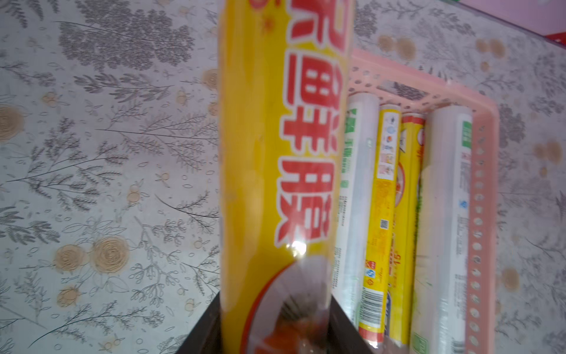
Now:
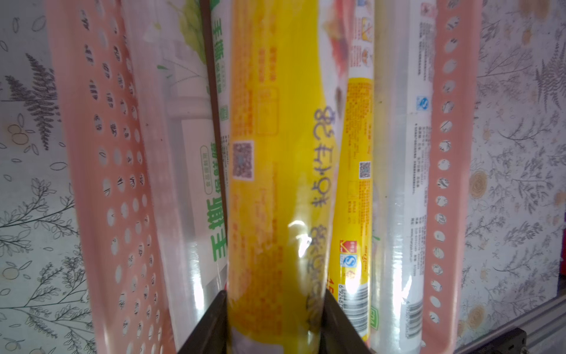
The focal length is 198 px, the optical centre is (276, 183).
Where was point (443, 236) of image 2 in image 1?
[478, 300]
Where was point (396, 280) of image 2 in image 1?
[444, 317]
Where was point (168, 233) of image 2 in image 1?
hidden
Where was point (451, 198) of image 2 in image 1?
[483, 271]
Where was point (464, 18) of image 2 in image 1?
[488, 162]
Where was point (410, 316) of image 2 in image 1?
[455, 351]
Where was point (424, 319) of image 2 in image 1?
out of view
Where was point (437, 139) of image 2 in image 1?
[472, 228]
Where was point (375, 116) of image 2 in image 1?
[432, 204]
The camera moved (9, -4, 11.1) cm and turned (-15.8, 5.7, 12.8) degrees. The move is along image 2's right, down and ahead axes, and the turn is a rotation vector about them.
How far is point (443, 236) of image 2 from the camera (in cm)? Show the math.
In image 1: (478, 300)
Lens distortion: small, but non-square pixels can throw off triangulation
Depth ≈ 17.6 cm
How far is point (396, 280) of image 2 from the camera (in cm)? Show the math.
In image 1: (444, 317)
Lens distortion: small, but non-square pixels can throw off triangulation
Depth ≈ 16.0 cm
